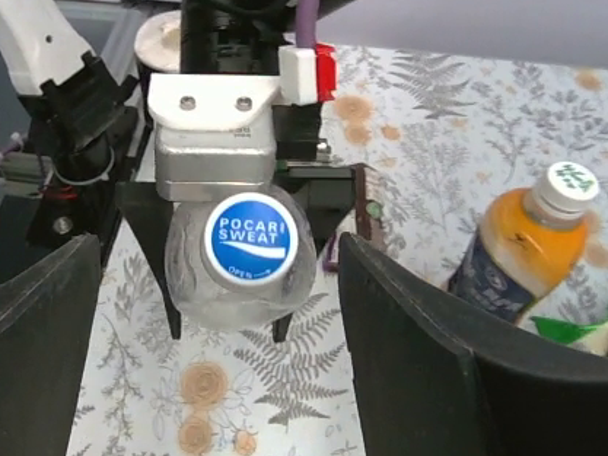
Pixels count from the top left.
the depth move for the blue bottle cap at column 250, row 232 to reach the small orange bottle, relative to the camera, is farther
For horizontal centring in the image, the small orange bottle has to move to the left.
In this photo, the way the small orange bottle must go, left or right, to reach the blue bottle cap at column 250, row 232 is left.
